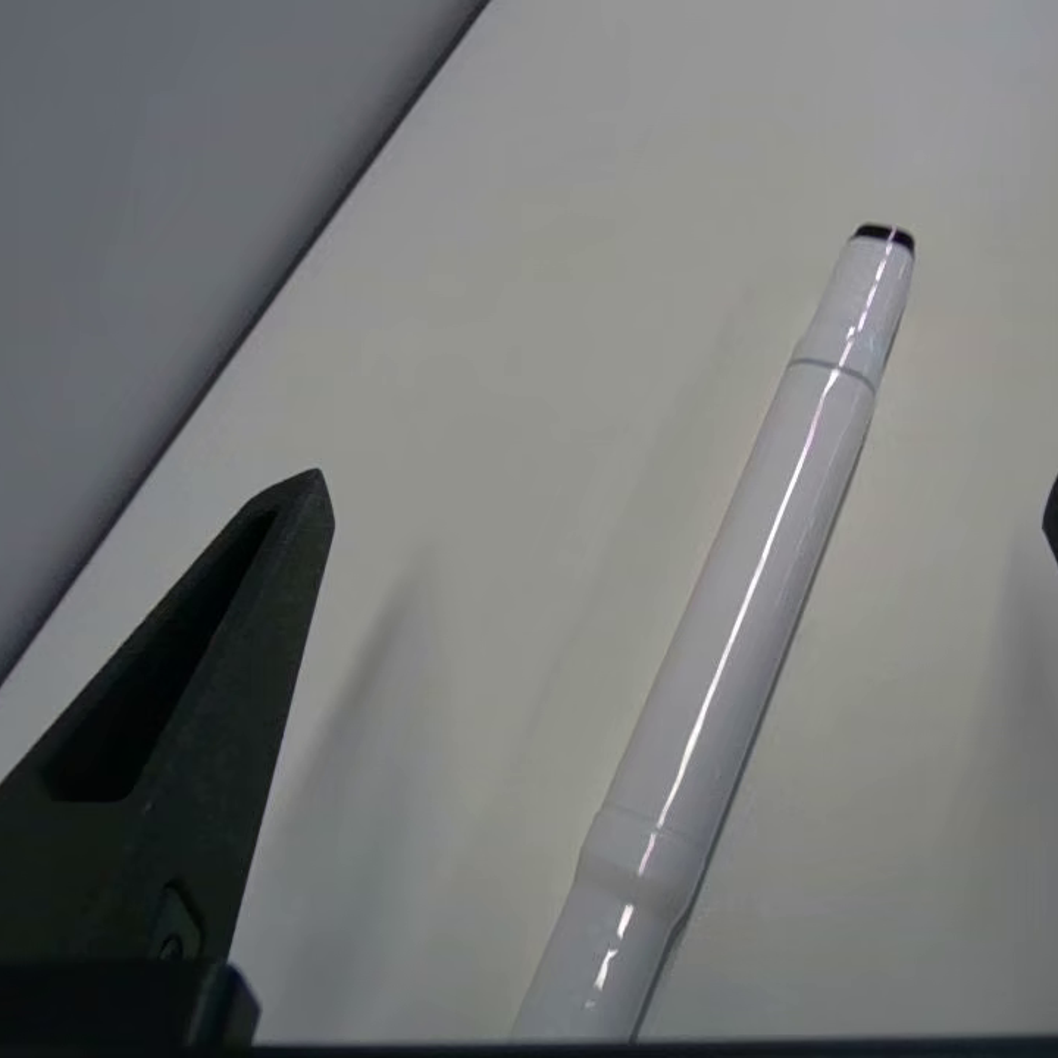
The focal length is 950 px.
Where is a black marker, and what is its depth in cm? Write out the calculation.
Pixel: (748, 616)
Edges: (680, 621), (783, 661)
Apparent span = √((783 − 680)² + (661 − 621)²) = 110 px
Real span ≈ 1.8 cm
Depth = focal length × real span ÷ apparent span = 950 × 1.8 ÷ 110 = 15.5 cm
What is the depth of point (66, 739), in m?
0.08
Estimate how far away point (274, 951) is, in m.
0.14
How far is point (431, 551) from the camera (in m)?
0.17
